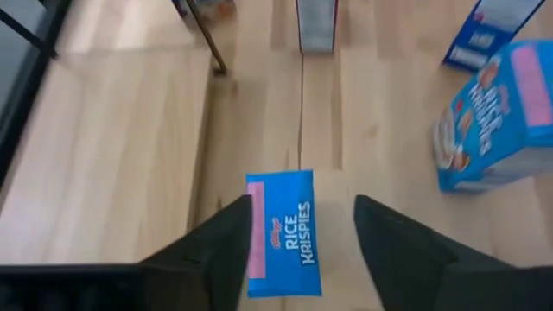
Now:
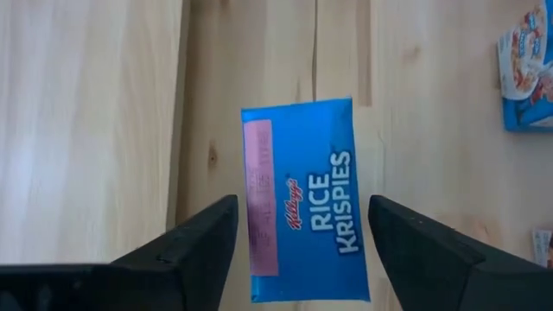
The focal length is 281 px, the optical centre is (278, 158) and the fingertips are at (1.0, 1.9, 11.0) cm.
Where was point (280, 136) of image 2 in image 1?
[269, 192]
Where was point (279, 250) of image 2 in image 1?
[266, 261]
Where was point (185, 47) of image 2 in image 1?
[205, 123]
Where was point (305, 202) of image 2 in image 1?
[282, 232]
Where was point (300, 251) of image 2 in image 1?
[278, 262]
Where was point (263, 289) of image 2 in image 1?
[255, 287]
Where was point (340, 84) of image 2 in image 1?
[319, 153]
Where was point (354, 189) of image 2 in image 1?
[313, 225]
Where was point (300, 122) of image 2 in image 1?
[281, 184]
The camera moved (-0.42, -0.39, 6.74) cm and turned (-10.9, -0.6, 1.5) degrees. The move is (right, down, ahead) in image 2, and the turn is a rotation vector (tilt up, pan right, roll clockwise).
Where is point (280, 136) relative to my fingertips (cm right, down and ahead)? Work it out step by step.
Same point in image 1: (269, 192)
Lens distortion: small
With the camera's turn undone = (269, 192) rotated by (10.9, 0.6, -1.5) degrees = (272, 139)
Shift in x = 272 − 280 = -8 px, too small to triangulate
Depth ≈ 9.9 cm
Right of the camera = (x − centre x) × depth / focal length = (280 − 278) × 9.9 / 281 = 0.1 cm
Down from the camera = (y − centre y) × depth / focal length = (136 − 158) × 9.9 / 281 = -0.8 cm
Offset = (right, down, depth) − fingertips = (0.1, -0.8, 9.9) − (1.0, 1.9, 11.0) = (-0.9, -2.7, -1.1) cm
Between the fingers? no
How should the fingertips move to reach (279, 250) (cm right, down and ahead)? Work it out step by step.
Same point in image 1: (266, 261)
Lens distortion: small
With the camera's turn undone = (266, 261) rotated by (10.9, 0.6, -1.5) degrees = (271, 204)
Shift in y = 204 − 250 = -46 px
Pixels from centre = 204 − 158 = 46 px
Depth = (focal length × move down − pixels from centre × move ahead) / shift = (281 × (-0.39) − 46 × 6.74) / (-46) = (-109.59 − 310.04) / (-46) = -419.63 / (-46) = 9.1 cm
Right of the camera = (x − centre x) × depth / focal length = (279 − 278) × 9.1 / 281 = 0.0 cm
Down from the camera = (y − centre y) × depth / focal length = (250 − 158) × 9.1 / 281 = 3.0 cm
Offset = (right, down, depth) − fingertips = (0.0, 3.0, 9.1) − (1.0, 1.9, 11.0) = (-1.0, 1.1, -1.9) cm
Between the fingers? yes
